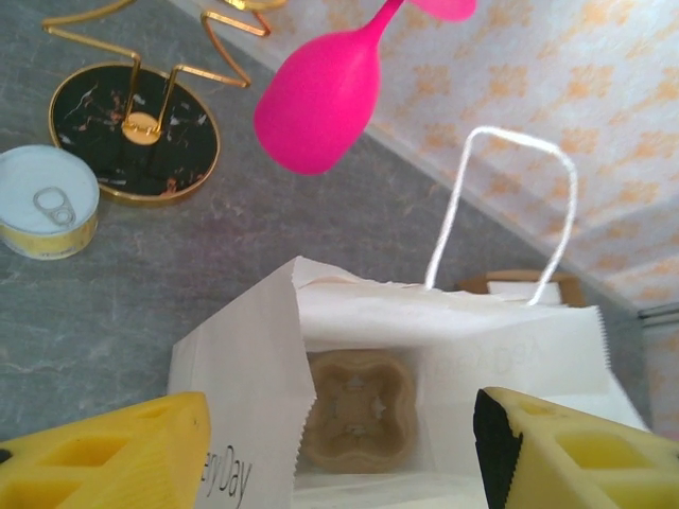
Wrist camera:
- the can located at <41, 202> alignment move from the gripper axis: Left 8.9 in and down 1.1 in
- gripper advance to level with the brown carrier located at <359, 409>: 9.3 in
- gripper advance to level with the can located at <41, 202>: 9.0 in
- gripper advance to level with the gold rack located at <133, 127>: 13.8 in
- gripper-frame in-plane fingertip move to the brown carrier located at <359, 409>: Right 0.8 in and down 9.7 in
